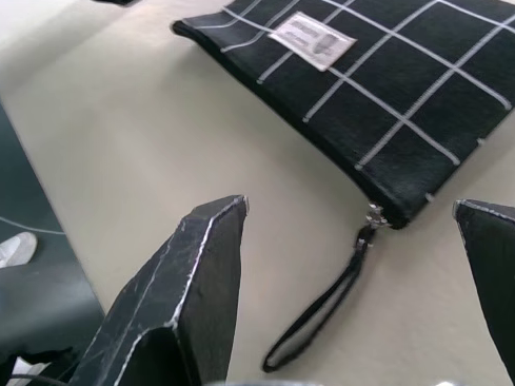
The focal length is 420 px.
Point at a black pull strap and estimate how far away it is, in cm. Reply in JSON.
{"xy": [294, 343], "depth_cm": 15.9}
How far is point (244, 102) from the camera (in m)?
0.243
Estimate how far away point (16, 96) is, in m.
0.313
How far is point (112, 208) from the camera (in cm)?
22.7
